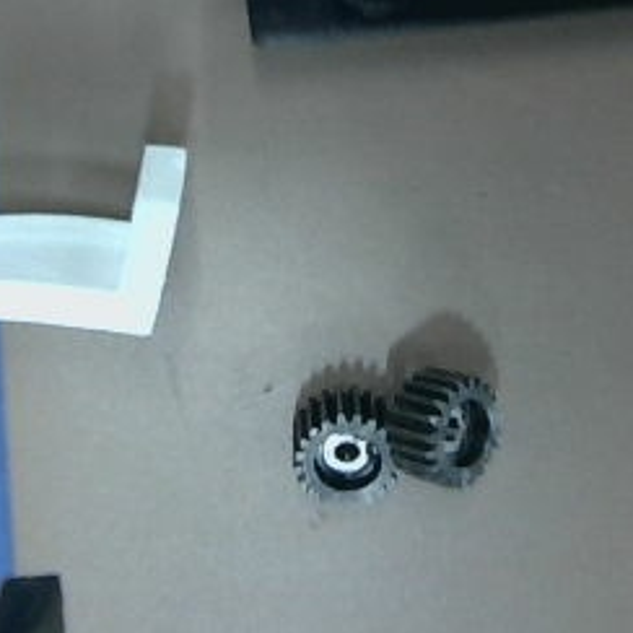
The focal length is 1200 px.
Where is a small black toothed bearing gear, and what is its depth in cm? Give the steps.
Location: (439, 418)
Endpoints: (388, 410), (497, 443)
Size in pixels = sqrt((497 - 388)^2 + (443 - 410)^2) = 114 px
True size: about 2.2 cm
Depth = focal length * true size / size in pixels = 1200 * 2.2 / 114 = 23.2 cm
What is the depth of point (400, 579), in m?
0.26
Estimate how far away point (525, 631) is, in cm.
26.1
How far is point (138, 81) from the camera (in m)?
0.21
